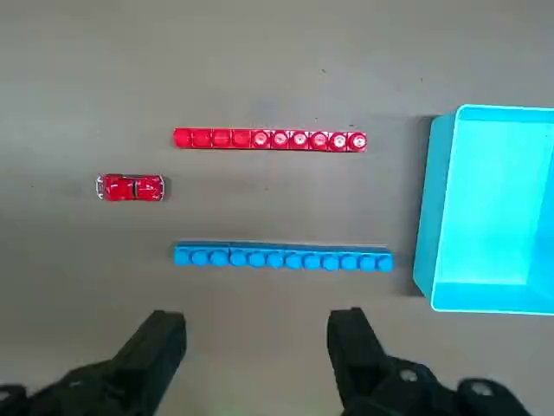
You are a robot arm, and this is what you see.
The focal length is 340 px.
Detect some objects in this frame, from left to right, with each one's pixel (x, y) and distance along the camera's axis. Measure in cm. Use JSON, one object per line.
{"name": "red toy car", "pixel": [110, 187], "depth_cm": 55.6}
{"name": "red toy brick row", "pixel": [183, 138], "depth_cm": 53.0}
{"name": "blue toy brick row", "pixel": [219, 254], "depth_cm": 56.4}
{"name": "blue plastic bin", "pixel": [485, 243], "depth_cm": 62.0}

